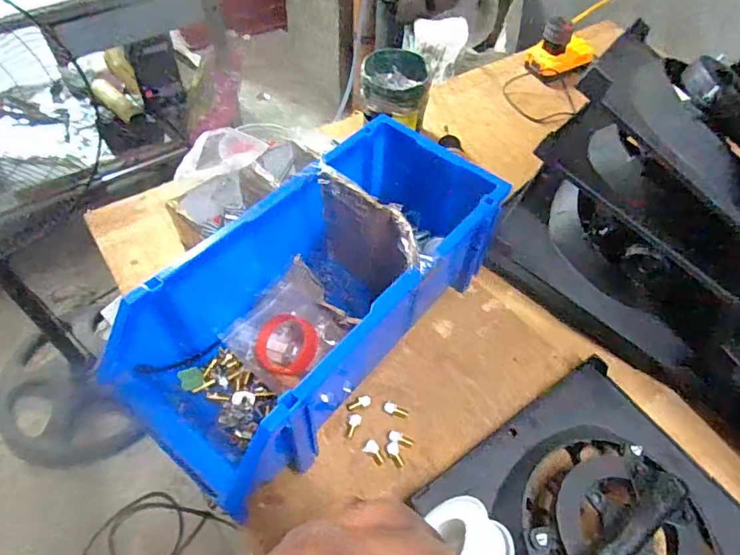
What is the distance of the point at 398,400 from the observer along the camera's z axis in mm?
611

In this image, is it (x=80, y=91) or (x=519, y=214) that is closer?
(x=519, y=214)

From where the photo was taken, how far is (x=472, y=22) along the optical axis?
1.419 meters

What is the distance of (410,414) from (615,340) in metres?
0.281

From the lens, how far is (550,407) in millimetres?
597

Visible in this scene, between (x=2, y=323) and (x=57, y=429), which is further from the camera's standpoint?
(x=2, y=323)

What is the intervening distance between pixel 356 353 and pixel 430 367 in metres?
0.100

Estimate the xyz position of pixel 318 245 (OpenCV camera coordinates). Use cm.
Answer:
(-6.7, -4.1, 65.7)

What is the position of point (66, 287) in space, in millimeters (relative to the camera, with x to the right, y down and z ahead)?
(-986, 32, 1658)

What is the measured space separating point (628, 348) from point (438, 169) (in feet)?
1.090

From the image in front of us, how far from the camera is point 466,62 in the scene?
1.168 metres

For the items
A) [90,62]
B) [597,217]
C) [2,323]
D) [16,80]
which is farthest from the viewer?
[90,62]

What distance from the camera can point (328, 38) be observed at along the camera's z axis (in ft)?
7.013

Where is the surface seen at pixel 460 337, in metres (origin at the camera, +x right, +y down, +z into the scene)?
(0.123, 0.080, 0.665)

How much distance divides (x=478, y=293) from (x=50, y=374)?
4.066 feet

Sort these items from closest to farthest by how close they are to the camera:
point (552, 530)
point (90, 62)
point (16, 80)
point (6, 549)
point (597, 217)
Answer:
1. point (552, 530)
2. point (597, 217)
3. point (6, 549)
4. point (16, 80)
5. point (90, 62)

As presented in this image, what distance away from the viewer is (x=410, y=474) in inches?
21.69

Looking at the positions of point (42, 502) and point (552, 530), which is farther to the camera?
point (42, 502)

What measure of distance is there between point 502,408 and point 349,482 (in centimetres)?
20.4

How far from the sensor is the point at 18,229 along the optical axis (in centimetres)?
159.5

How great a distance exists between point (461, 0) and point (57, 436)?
5.280 ft

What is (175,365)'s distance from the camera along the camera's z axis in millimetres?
577

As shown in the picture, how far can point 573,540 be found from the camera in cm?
46.1
